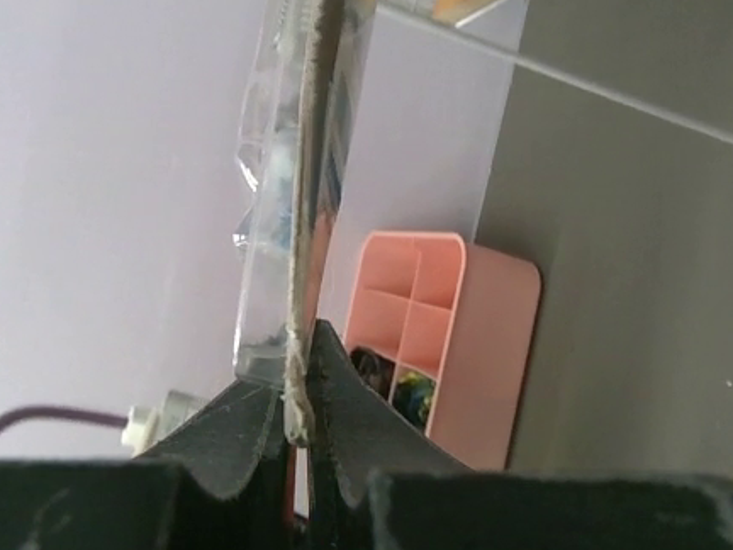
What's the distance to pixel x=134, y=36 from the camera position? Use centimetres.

63.2 centimetres

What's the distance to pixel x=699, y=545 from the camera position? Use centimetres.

3.4 centimetres

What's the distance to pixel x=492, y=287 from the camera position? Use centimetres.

54.6 centimetres

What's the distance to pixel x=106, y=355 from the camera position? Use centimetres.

66.9 centimetres

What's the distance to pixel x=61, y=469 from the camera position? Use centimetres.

3.4 centimetres

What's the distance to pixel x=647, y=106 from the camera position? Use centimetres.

30.0 centimetres

